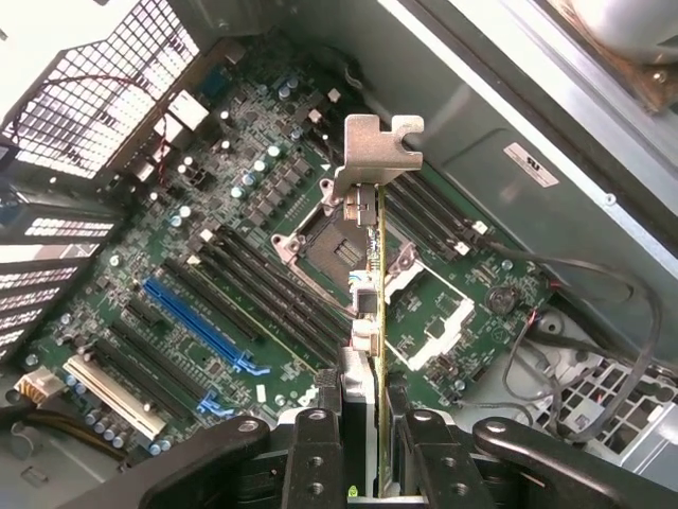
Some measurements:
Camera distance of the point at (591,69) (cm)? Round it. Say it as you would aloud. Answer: thirty-four centimetres
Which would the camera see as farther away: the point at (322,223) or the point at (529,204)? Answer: the point at (322,223)
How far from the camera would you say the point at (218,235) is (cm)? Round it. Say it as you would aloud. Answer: thirty-one centimetres
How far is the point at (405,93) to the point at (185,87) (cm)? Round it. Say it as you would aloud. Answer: fifteen centimetres
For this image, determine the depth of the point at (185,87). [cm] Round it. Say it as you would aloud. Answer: twenty-nine centimetres
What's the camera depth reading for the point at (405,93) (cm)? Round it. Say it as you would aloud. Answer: twenty-six centimetres
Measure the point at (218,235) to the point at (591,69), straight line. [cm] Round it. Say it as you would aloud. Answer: thirty-three centimetres
